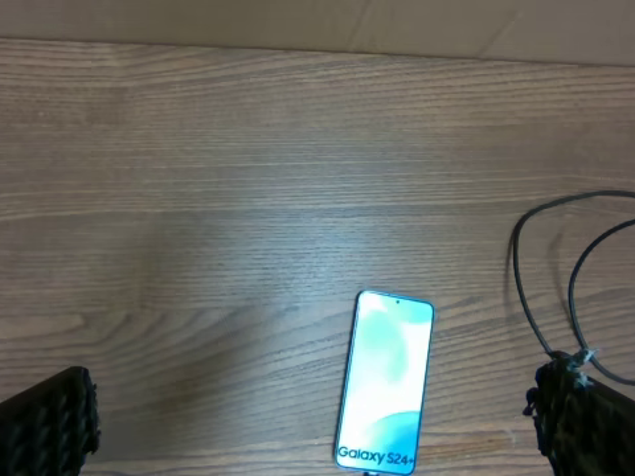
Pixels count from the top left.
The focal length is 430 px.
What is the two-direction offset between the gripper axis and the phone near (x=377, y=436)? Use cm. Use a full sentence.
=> The sideways and vertical offset from the gripper's axis to the phone near (x=377, y=436) is 6.6cm right and 25.7cm down.
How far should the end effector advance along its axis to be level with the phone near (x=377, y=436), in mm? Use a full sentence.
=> The fingertips would come level with the phone near (x=377, y=436) after a forward move of 196mm.
